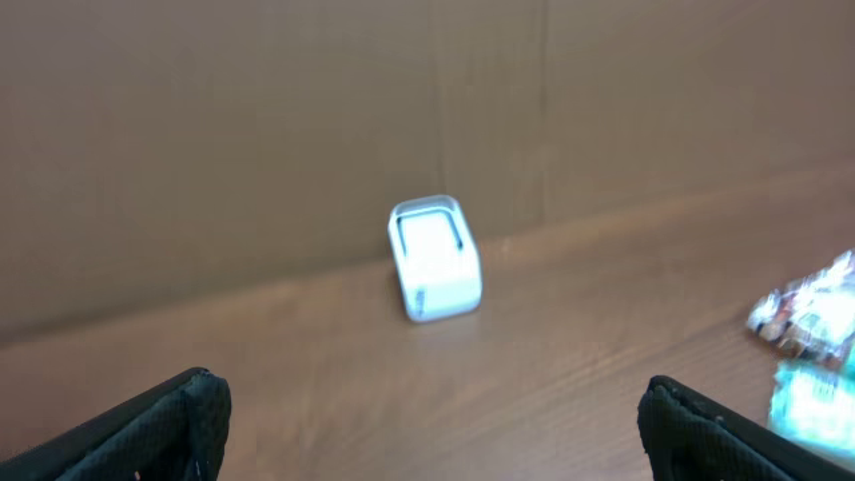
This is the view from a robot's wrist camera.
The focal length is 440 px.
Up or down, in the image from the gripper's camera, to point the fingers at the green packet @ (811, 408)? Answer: Down.
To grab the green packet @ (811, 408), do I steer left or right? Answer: Right.
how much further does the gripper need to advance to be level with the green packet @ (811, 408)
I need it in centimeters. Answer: 17.9 centimeters.
